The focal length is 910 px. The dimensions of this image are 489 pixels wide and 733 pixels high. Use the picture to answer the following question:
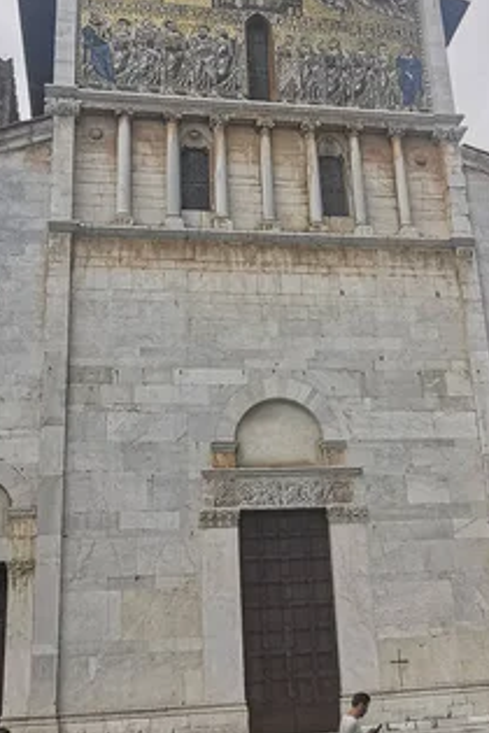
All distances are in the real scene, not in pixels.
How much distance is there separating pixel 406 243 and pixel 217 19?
6.35 m

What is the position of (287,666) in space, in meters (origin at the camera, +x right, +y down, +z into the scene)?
(0.73, 4.95, 15.19)

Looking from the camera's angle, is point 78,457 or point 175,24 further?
point 175,24

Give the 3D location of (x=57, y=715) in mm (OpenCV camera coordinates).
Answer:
(-2811, 5269, 14198)

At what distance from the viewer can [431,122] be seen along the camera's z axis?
743 inches

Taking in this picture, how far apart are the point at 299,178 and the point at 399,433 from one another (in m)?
5.55

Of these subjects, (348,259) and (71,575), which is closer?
(71,575)

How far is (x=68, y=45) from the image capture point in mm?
18291

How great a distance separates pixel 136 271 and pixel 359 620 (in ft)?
24.2

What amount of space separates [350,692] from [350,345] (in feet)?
20.0

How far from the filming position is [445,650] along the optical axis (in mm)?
15539

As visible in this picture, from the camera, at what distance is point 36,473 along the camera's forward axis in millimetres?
15388

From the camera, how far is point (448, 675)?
15.4m

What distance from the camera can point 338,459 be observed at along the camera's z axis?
1629 centimetres

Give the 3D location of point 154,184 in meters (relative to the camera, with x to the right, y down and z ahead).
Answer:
(-1.72, -3.53, 17.66)

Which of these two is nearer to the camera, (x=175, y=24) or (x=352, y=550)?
(x=352, y=550)

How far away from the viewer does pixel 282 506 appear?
624 inches

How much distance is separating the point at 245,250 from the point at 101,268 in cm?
273

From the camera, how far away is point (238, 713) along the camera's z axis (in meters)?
14.7

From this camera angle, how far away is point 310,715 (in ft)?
49.4

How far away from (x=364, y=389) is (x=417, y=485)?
1.99 m
